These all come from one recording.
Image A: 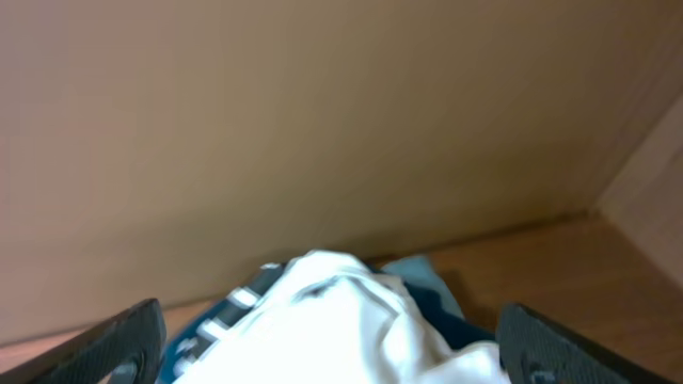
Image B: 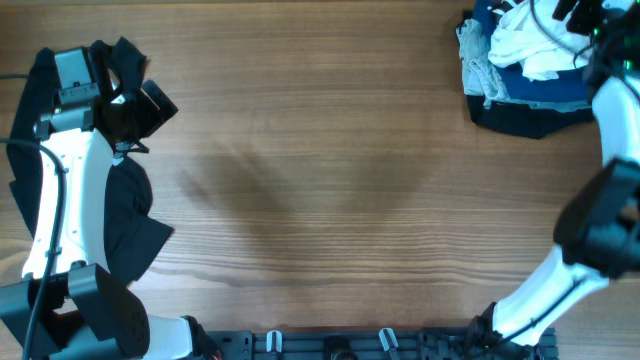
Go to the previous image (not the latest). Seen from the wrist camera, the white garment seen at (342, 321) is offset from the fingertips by 0.2 cm right.
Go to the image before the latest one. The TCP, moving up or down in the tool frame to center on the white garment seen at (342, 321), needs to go 7.4 cm down.
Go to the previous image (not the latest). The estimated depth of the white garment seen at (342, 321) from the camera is 19.1 cm.
